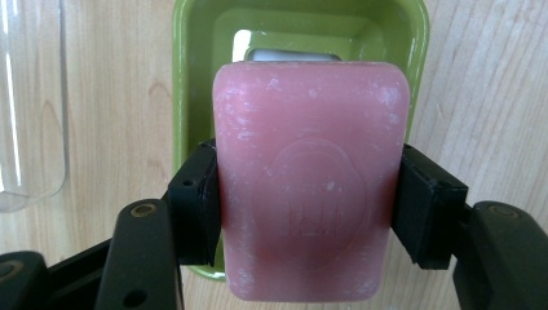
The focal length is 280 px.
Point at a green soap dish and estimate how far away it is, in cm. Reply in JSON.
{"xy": [367, 30], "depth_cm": 11.3}
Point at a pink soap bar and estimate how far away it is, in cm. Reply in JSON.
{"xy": [310, 116], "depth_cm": 6.5}
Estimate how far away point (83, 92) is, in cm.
15.1
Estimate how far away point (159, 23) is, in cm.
13.8
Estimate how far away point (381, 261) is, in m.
0.082
